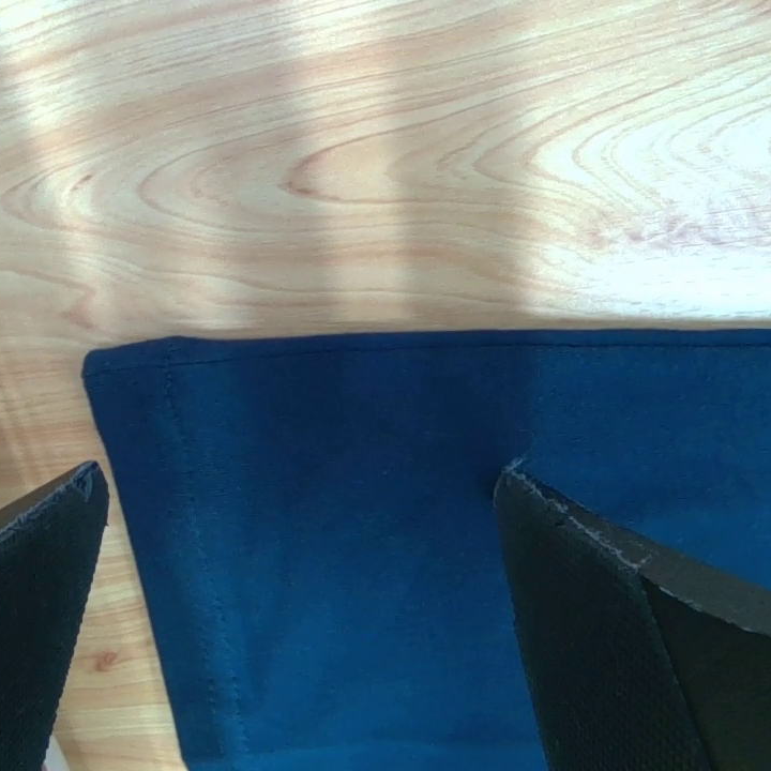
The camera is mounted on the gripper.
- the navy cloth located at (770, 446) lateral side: Right.
